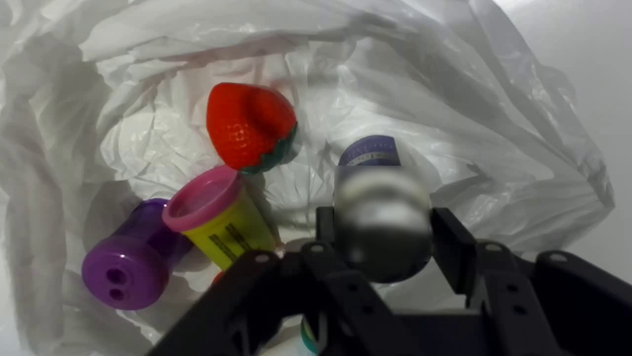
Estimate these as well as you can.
**If I'm looking through this camera, how far away is the surface at (548, 118)? Report lengths in meters. Number only.**
0.143

**The surface at (30, 311) vs the surface at (335, 297): how much deeper into the scene is the first? Report lengths in meters. Number only.**
0.085

**Any idea how far the surface at (340, 255) is from the surface at (511, 267)? Report lengths in meters. Number only.**
0.061

**Estimate the distance between the camera and the surface at (615, 146). Report lengths in meters. Number only.**
0.211

**What depth would a depth sensor at the camera report for the surface at (8, 290)? Report lengths in meters. Number only.**
0.169

**How much farther off is the surface at (340, 255) than the surface at (511, 267)? Report lengths in meters. Number only.**
0.033

